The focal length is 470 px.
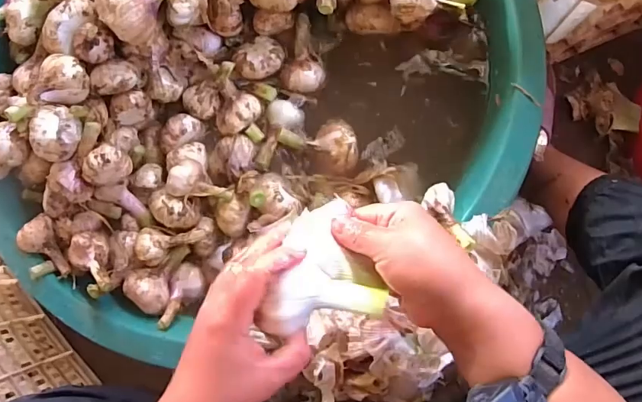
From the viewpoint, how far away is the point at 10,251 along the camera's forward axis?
1.601 ft

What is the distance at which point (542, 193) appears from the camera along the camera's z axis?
52.5cm

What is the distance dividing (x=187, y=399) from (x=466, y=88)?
0.434 m

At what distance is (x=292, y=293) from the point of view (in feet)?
0.989

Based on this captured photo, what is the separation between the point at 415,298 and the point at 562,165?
0.324 metres

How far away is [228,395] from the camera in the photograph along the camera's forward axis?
0.282 m

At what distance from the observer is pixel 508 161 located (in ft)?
1.485

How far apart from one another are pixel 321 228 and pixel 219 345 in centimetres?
11.2

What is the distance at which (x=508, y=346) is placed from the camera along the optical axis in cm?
27.7

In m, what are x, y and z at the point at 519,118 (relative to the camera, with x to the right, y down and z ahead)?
(0.210, -0.083, 0.455)

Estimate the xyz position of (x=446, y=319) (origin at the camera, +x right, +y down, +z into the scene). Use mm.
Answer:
(85, 77, 297)

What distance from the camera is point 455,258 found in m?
0.299

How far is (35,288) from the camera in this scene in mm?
477

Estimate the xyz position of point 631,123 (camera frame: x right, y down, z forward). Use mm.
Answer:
(487, -114, 602)

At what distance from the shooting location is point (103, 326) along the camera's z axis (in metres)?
0.467
